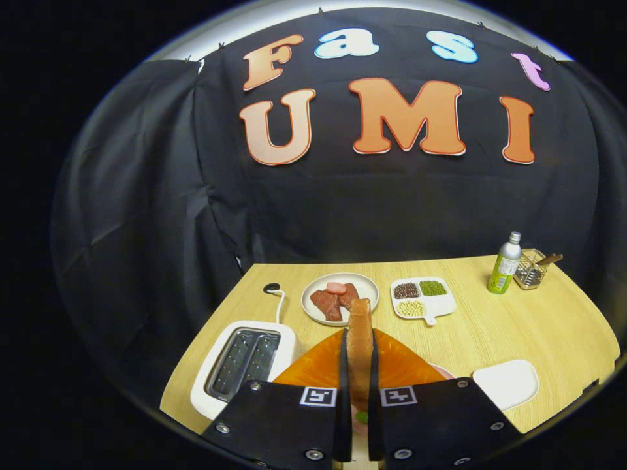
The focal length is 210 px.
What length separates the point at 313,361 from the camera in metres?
0.09

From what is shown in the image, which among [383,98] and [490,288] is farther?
[383,98]

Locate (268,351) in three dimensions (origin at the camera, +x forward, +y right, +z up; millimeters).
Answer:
(238, -68, -171)

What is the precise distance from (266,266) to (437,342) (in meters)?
0.62

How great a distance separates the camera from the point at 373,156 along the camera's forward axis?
0.61m

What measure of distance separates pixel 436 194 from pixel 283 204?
1.821 ft

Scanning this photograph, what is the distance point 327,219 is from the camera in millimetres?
778

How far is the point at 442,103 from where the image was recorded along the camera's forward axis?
1.440 feet

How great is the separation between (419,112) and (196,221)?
91.2 centimetres

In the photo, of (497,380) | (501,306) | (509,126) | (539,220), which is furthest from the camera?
(539,220)

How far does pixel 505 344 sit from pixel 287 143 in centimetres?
89.4

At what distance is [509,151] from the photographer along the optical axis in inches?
16.62

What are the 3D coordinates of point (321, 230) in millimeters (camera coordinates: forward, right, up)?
(810, 28, 21)

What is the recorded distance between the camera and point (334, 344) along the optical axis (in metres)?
0.11

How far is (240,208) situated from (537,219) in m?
1.24

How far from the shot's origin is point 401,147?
0.56m

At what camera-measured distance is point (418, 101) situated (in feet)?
1.53

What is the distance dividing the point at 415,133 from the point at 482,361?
2.303 ft

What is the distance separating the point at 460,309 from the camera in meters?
0.39

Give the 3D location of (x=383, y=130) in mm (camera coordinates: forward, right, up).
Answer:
(556, 192, 369)

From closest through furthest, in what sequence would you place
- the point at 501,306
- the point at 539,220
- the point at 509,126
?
the point at 501,306 < the point at 509,126 < the point at 539,220

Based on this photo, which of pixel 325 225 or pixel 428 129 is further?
pixel 325 225
